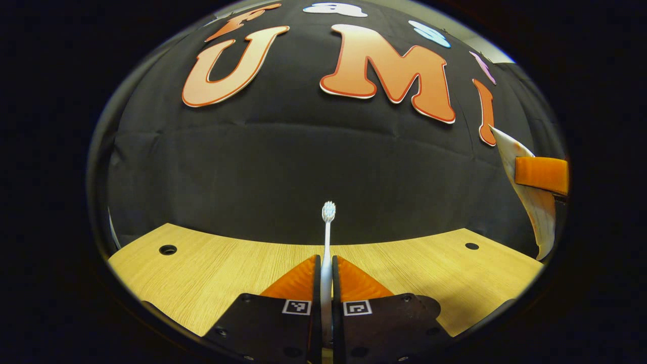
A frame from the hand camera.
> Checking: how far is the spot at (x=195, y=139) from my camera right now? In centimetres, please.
28.9 centimetres
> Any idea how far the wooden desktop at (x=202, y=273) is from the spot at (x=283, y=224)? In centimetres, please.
23.6 centimetres
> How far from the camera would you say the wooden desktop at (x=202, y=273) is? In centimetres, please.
20.5 centimetres
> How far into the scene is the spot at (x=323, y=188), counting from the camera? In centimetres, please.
35.3 centimetres
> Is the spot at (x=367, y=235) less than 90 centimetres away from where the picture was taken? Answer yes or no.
yes
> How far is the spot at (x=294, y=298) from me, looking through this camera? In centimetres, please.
6.7 centimetres
